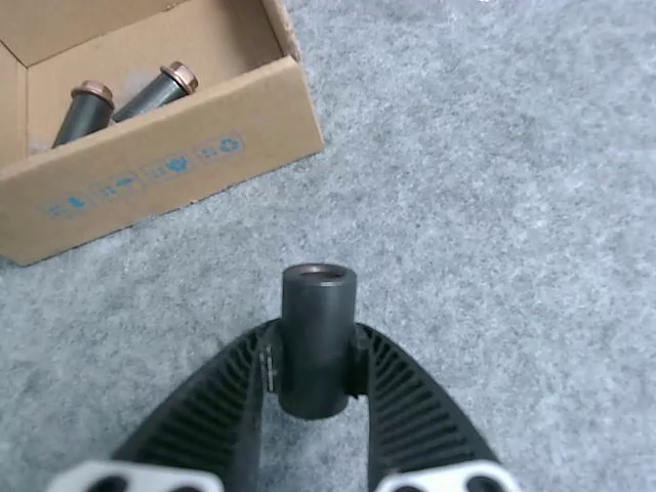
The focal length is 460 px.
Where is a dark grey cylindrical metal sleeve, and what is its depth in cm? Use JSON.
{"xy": [317, 298], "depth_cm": 10.6}
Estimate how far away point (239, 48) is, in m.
0.252
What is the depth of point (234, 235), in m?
0.198
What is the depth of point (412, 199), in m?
0.189
